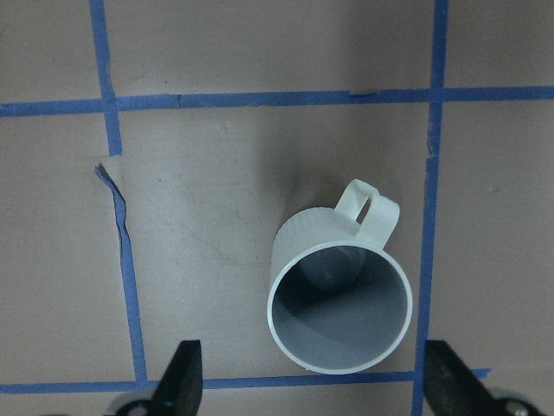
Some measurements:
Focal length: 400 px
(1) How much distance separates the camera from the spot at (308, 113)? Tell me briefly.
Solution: About 0.297 m from the camera.
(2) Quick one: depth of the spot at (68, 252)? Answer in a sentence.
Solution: Its depth is about 0.319 m.
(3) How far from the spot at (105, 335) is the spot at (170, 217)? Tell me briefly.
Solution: Somewhere around 0.120 m.
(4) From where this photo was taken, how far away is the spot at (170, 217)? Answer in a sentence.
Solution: The depth is 0.314 m.
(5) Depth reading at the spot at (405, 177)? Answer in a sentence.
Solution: The depth is 0.310 m.
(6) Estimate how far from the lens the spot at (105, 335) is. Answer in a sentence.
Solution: It's about 0.337 m away.
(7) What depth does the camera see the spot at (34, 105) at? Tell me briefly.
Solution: Roughly 0.291 m from the viewpoint.
